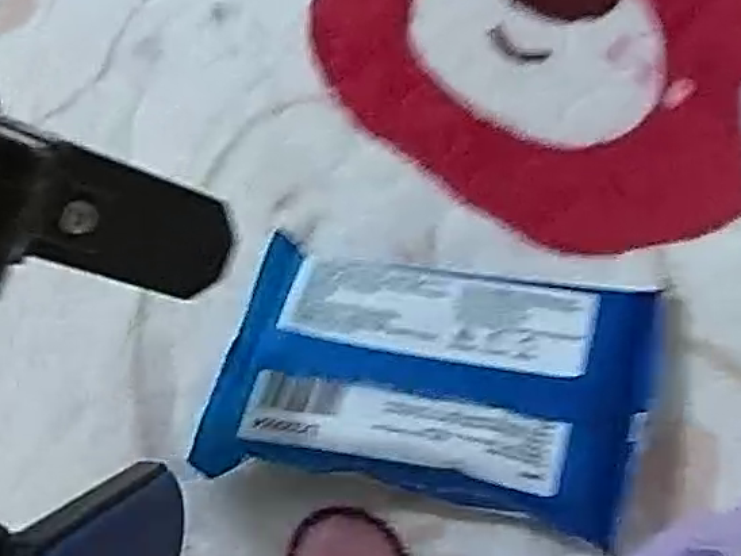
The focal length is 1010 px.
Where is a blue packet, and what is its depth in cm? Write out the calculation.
Location: (491, 392)
Endpoints: (232, 346), (646, 423)
Span in pixels = sqrt((646 - 232)^2 + (423 - 346)^2) = 421 px
Real span ≈ 12.3 cm
Depth = focal length * real span / span in pixels = 1010 * 12.3 / 421 = 29.5 cm
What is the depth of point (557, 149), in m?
0.34
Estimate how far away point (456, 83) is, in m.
0.36
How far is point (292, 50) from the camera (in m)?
0.39
